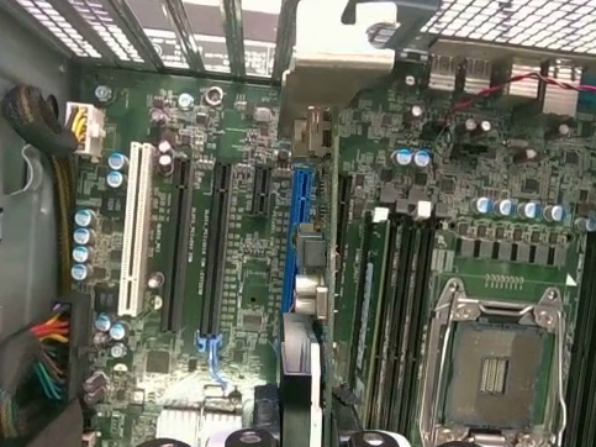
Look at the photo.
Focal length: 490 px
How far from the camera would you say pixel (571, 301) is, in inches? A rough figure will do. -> 11 in
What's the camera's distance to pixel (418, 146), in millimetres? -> 261 mm
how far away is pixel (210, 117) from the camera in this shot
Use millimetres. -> 252 mm
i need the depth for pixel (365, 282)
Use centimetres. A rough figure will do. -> 26 cm
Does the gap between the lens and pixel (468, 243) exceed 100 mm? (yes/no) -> yes
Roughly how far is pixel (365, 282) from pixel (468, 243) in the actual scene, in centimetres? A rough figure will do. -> 6 cm
